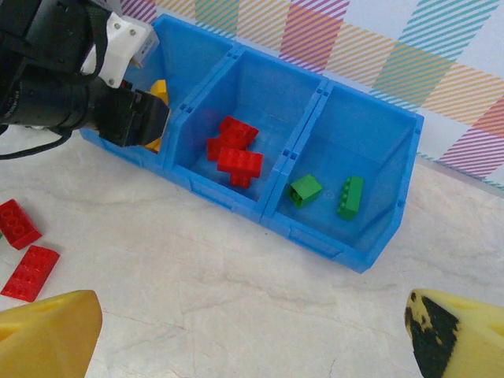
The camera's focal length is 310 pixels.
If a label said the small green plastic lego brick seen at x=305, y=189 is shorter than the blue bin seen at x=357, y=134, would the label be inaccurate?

no

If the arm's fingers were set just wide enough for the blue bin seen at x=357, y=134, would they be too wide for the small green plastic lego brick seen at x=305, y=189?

yes

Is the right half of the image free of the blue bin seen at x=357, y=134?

no

